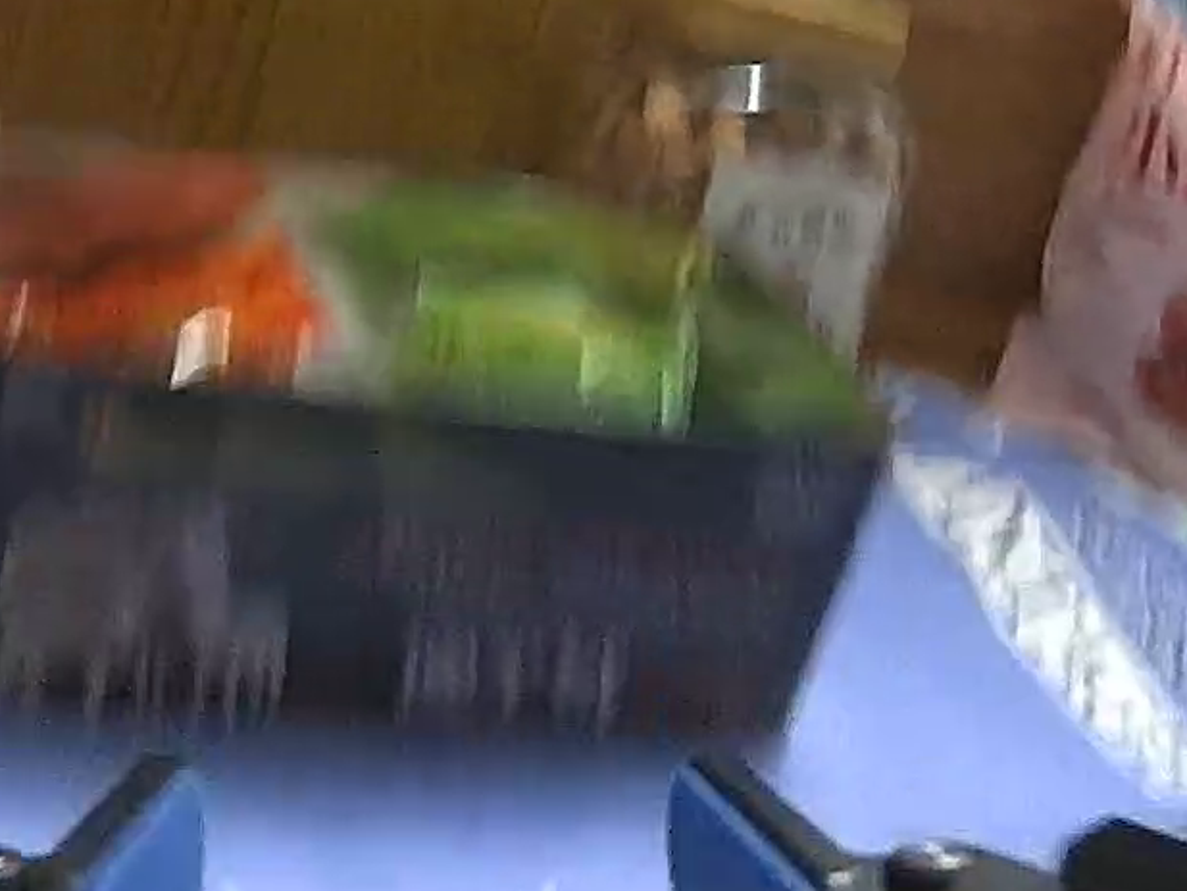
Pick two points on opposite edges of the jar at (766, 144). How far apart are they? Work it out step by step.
Real size ≈ 10.1 cm
Edges: (589, 91), (902, 186)
Size in pixels = √((902 - 589)² + (186 - 91)²) = 327 px
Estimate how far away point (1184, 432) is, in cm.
49.4
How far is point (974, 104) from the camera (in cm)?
50.7
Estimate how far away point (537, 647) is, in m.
0.302
